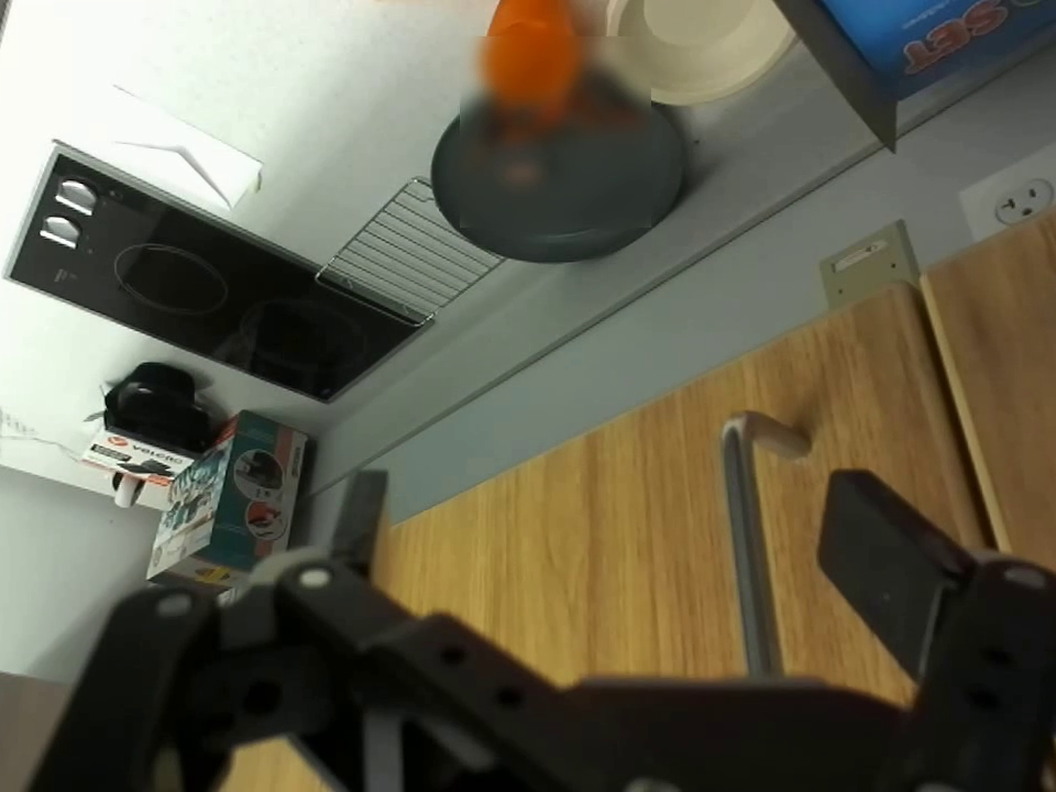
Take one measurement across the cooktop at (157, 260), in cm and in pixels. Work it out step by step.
Actual size: about 50.4 cm
Endpoints: (31, 209), (388, 355)
Size in pixels = sqrt((388 - 31)^2 + (355 - 209)^2) = 386 px
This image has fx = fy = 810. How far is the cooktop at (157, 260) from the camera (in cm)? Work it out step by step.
Depth = focal length * actual size / size in pixels = 810 * 50.4 / 386 = 105.8 cm
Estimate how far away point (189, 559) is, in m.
1.287
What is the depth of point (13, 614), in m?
1.582
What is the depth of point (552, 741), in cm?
7.7
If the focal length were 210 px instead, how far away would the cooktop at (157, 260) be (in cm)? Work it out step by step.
Depth = focal length * actual size / size in pixels = 210 * 50.4 / 386 = 27.4 cm
